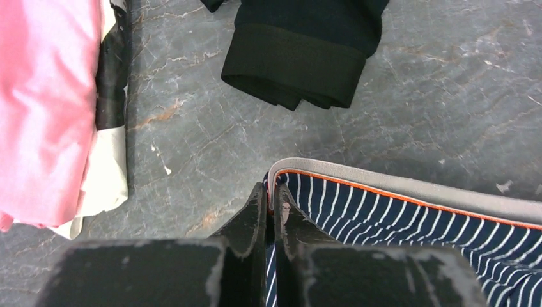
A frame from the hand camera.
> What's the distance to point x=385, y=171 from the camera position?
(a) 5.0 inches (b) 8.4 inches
b
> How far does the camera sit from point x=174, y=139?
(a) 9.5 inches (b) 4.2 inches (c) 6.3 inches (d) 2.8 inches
a
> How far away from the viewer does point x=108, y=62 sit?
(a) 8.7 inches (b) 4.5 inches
a
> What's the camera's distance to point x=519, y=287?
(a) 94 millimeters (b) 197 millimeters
b
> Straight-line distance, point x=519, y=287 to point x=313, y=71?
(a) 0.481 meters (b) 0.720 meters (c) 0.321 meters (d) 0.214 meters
d
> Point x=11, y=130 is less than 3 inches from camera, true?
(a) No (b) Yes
a
